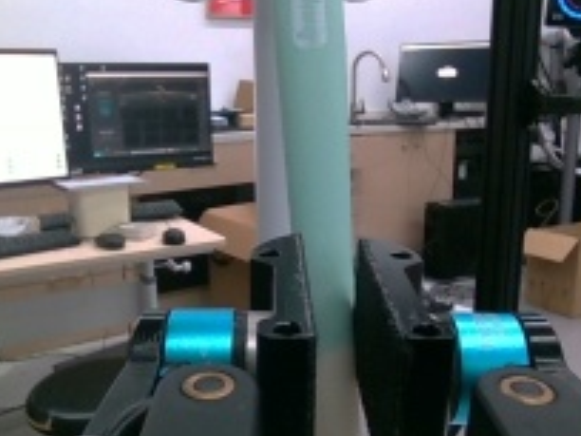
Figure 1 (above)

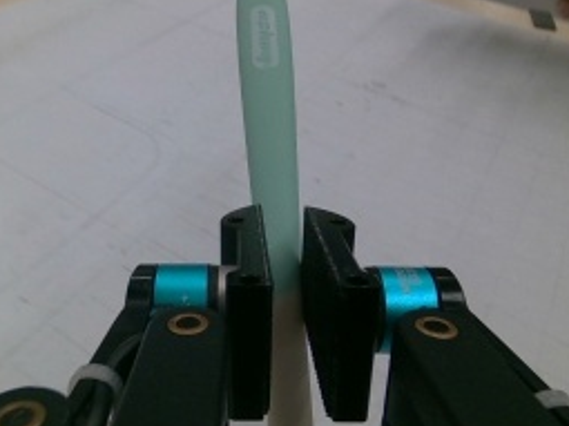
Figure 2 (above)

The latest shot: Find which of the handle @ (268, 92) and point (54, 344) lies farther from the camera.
Point (54, 344)
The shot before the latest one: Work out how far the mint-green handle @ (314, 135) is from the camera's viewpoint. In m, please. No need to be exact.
0.1 m
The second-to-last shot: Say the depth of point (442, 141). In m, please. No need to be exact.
3.6 m
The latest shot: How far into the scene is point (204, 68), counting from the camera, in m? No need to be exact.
0.3 m
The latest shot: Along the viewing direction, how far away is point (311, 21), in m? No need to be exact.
0.4 m
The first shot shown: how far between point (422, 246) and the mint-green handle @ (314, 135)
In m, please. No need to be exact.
3.5 m
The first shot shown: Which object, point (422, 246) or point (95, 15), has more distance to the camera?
Point (422, 246)
